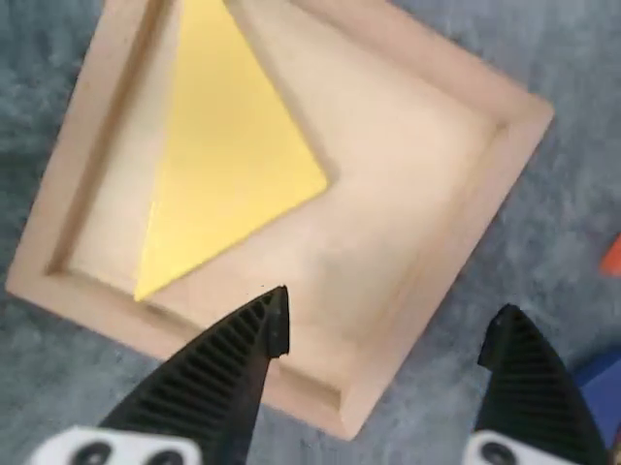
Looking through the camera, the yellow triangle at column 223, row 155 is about 12.9 cm away.
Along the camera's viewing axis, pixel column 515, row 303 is 14.8 cm out.
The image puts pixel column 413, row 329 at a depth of 14.1 cm.
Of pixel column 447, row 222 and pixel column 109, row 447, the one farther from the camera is pixel column 447, row 222.
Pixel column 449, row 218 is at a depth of 13.5 cm.
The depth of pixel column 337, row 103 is 12.7 cm.
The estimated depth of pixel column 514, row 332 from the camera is 10.5 cm.
